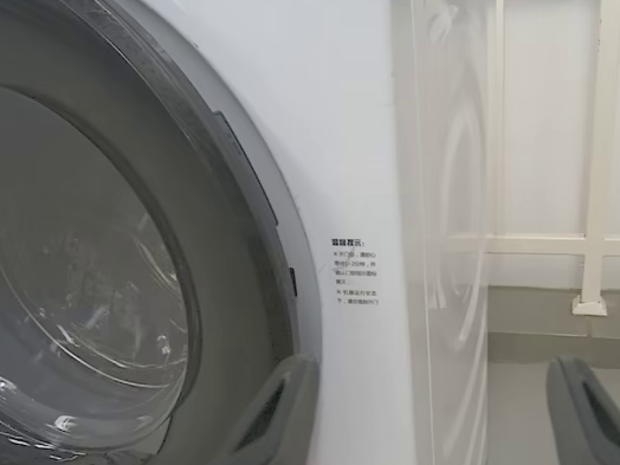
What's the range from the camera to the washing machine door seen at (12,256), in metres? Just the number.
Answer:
0.580
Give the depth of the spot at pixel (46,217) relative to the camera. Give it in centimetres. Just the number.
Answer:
54.5
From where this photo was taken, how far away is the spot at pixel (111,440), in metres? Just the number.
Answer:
0.538
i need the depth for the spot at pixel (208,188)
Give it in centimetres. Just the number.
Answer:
38.1
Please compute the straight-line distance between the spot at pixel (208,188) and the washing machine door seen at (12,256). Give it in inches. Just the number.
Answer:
11.4
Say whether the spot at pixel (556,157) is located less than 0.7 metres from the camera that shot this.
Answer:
No
